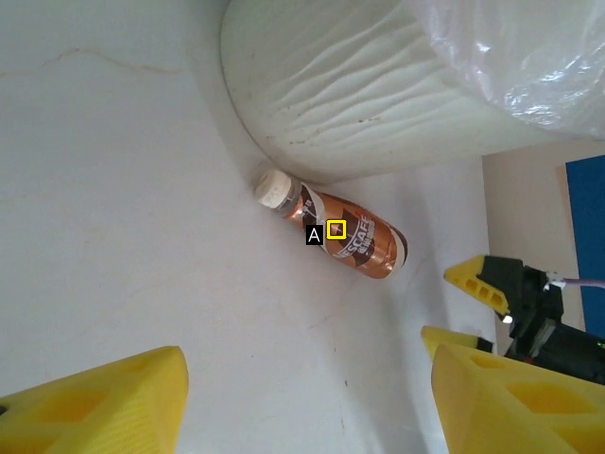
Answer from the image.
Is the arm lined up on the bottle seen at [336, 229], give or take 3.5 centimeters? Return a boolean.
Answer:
false
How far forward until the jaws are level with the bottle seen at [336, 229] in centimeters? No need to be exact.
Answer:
Close to 23 centimeters.
